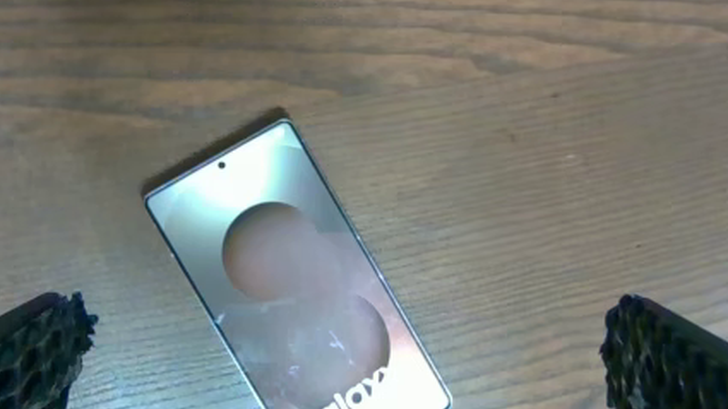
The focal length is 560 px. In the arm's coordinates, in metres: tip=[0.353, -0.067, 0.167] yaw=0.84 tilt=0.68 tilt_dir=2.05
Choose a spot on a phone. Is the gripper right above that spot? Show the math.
Phone: at (264, 242)
Going straight down, the gripper lands at: (243, 267)
Gap right in the picture ≈ 0.009 m
Gap up in the picture ≈ 0.011 m
Picture right, in the arm's axes = (cos(yaw), sin(yaw)) = (cos(0.84), sin(0.84)) = (0.667, 0.745)
Picture up, in the arm's axes = (-sin(yaw), cos(yaw)) = (-0.745, 0.667)
Move = gap right × picture right + gap up × picture up = 0.009 × (0.667, 0.745) + 0.011 × (-0.745, 0.667) = (-0.002, 0.014) m
Target = tip + move = (0.353, -0.067) + (-0.002, 0.014) = (0.351, -0.053) m
Distance to move = √((-0.002)² + 0.014²) = 0.014 m
Lined up (within 0.02 m)? 0.014 < 0.02, so yes
